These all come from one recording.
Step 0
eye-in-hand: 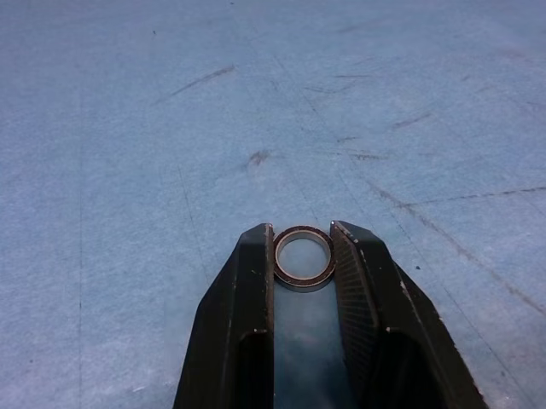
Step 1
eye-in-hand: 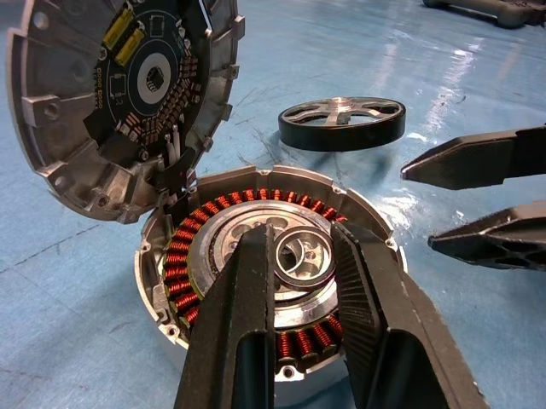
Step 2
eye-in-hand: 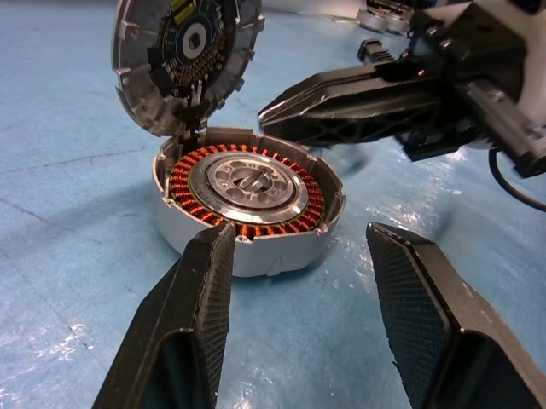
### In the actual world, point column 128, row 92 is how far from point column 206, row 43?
5.2 cm

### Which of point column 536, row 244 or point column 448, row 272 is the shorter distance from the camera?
point column 448, row 272

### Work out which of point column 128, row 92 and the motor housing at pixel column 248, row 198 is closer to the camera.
point column 128, row 92

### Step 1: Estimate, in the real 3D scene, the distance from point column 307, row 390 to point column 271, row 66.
33.8 cm

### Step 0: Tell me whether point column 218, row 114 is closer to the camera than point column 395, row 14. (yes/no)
yes

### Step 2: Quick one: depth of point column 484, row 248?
22.4 cm

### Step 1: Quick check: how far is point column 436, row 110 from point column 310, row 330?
27.8 cm

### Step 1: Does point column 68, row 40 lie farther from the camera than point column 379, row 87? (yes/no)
no

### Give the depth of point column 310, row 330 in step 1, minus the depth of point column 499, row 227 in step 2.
-14.5 cm

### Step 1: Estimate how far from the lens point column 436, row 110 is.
30.9 cm

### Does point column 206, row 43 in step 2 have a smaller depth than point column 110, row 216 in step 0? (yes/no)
no

